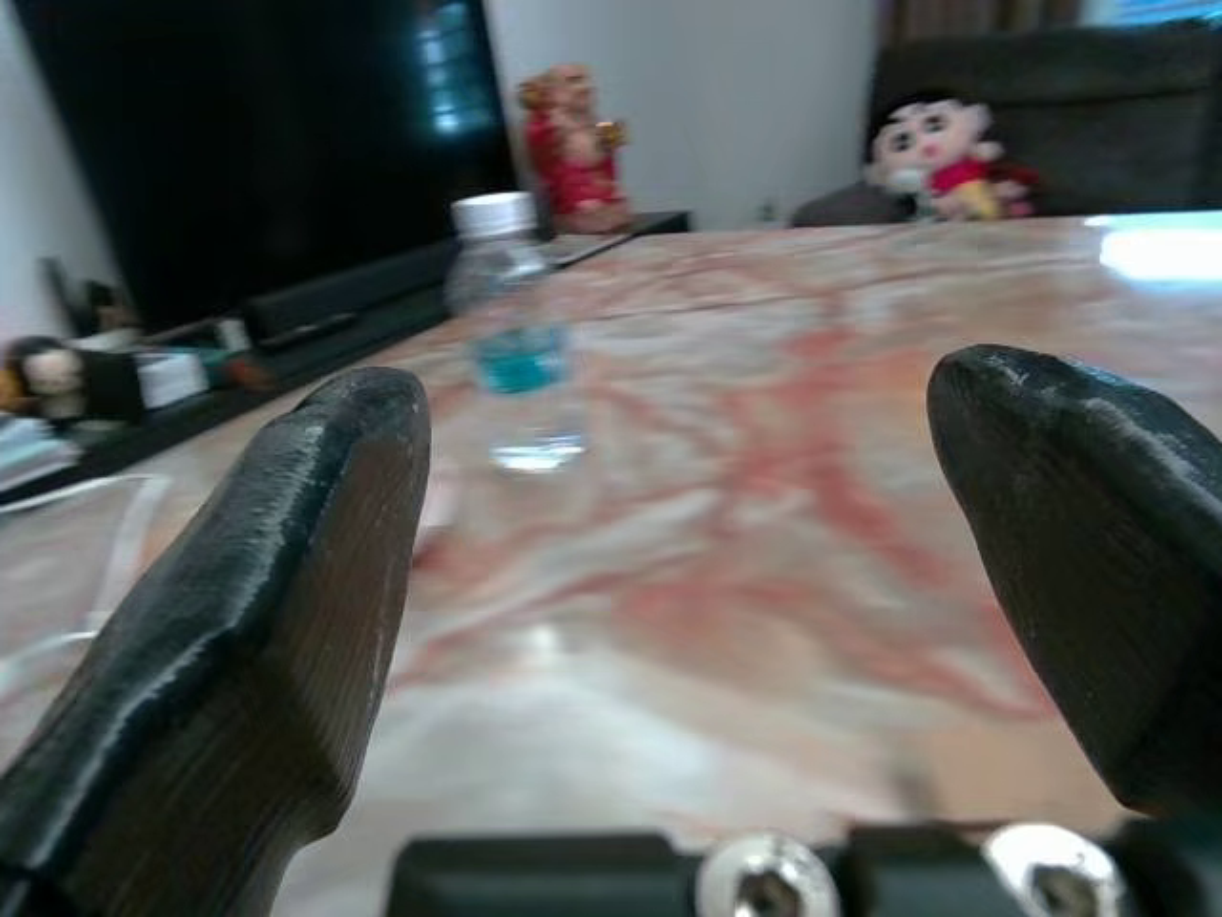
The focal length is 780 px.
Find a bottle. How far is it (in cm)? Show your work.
Location: (499, 277)
Edges: (478, 198), (544, 471)
Size in pixels = √((544 - 478)² + (471 - 198)²) = 281 px
Real size ≈ 14.0 cm
Depth = focal length × real size / size in pixels = 780 × 14.0 / 281 = 38.9 cm
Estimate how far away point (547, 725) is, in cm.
24.3
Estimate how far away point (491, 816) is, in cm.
21.4
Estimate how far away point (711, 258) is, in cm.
82.4
